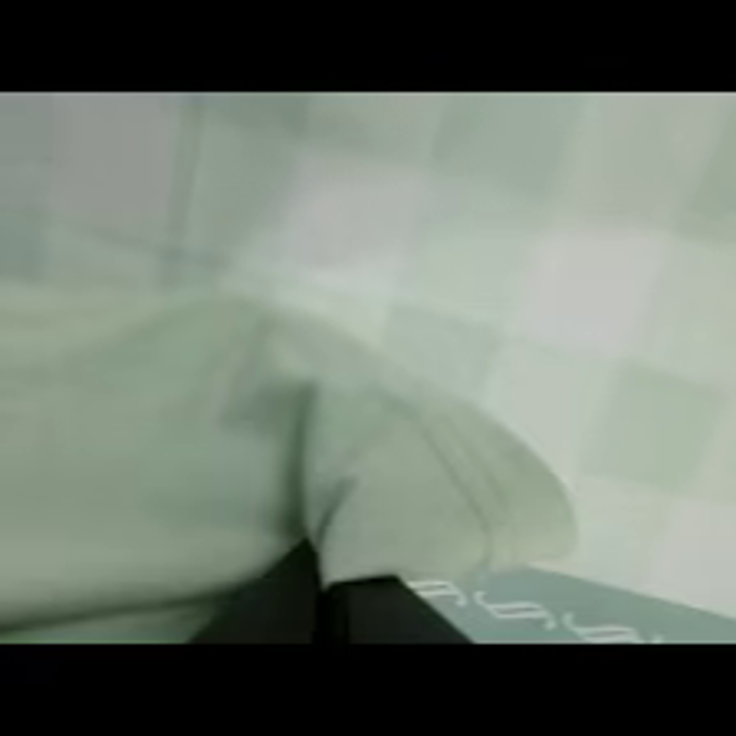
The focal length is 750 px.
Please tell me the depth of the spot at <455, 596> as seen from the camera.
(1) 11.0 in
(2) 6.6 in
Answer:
(1) 11.0 in
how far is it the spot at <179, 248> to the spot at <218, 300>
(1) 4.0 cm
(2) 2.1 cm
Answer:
(2) 2.1 cm
